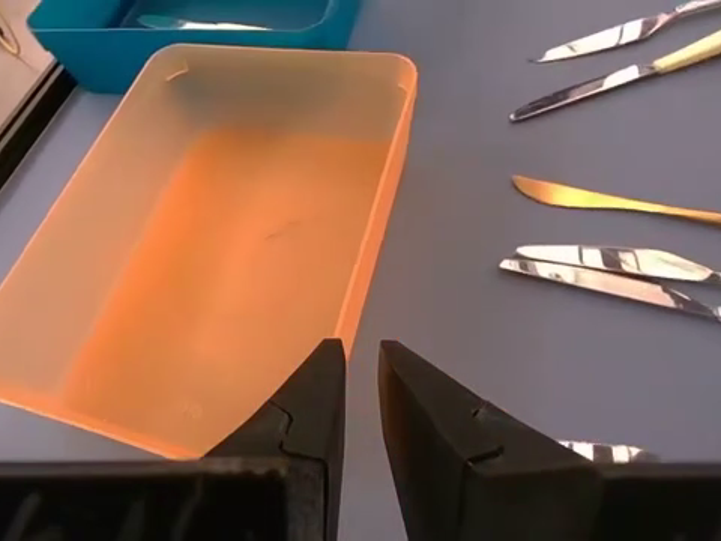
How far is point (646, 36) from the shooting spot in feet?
1.251

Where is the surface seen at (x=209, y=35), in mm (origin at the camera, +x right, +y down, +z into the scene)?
(-107, -166, 336)

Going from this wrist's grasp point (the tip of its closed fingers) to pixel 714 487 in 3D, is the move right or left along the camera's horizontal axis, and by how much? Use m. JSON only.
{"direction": "right", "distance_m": 0.026}

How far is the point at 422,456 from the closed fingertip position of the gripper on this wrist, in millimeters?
36

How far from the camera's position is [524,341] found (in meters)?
0.274

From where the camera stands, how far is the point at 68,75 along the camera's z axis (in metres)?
0.417

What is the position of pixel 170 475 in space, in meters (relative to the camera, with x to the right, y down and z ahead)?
(-0.014, 0.015, 0.033)

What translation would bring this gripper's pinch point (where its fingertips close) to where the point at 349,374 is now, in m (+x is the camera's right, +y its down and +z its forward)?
(-0.007, 0.038, 0.163)

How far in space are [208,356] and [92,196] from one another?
0.407 feet

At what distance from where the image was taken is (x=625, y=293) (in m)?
0.280

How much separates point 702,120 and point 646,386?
0.193m

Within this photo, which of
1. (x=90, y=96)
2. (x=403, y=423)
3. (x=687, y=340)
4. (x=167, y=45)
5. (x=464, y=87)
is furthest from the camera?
(x=90, y=96)

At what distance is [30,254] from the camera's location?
252mm

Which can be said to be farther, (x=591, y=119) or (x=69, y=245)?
(x=591, y=119)

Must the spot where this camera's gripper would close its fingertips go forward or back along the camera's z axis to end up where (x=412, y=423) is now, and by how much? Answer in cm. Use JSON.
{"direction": "back", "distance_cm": 2.9}

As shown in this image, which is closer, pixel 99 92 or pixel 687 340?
pixel 687 340

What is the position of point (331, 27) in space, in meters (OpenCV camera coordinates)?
(-0.021, -0.169, 0.339)

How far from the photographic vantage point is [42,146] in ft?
1.287

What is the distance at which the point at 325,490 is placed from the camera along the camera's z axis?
5.8 cm

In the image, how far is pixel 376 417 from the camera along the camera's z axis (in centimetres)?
26.0

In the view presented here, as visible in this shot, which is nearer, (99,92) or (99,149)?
(99,149)

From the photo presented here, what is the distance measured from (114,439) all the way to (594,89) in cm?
38.6

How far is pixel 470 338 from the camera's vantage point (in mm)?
277

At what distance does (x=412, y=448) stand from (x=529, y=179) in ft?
0.909

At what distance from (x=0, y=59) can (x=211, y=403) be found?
7.964ft

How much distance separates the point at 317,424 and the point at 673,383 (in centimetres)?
25.2

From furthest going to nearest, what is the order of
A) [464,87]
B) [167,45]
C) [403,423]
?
[464,87] > [167,45] > [403,423]
